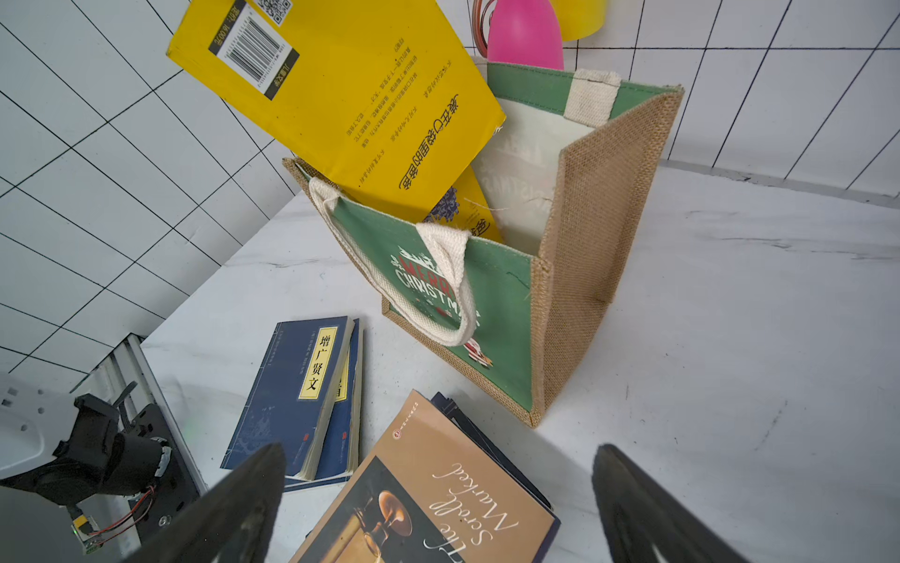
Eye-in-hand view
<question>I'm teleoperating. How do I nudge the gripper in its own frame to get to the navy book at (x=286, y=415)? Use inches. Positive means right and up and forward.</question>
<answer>-7.4, -8.7, 8.3</answer>
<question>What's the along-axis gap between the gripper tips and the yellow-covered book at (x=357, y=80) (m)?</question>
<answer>0.202</answer>
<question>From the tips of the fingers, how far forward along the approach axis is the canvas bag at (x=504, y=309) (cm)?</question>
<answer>13.1</answer>
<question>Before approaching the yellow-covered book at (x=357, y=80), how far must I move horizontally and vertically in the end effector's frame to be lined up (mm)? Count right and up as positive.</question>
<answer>-60, 107</answer>
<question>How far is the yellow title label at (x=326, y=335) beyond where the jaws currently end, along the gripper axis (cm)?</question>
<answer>29.2</answer>
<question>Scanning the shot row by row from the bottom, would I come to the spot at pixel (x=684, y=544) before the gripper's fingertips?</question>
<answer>Yes</answer>
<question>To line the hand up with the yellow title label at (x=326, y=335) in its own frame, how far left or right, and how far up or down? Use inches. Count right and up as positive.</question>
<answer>-6.1, -6.6</answer>
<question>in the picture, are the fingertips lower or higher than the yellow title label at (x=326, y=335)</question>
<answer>Lower</answer>
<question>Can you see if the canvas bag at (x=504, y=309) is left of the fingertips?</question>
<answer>No</answer>
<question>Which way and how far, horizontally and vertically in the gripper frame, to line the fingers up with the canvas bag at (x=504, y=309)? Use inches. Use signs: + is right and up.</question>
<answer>1.8, -1.2</answer>
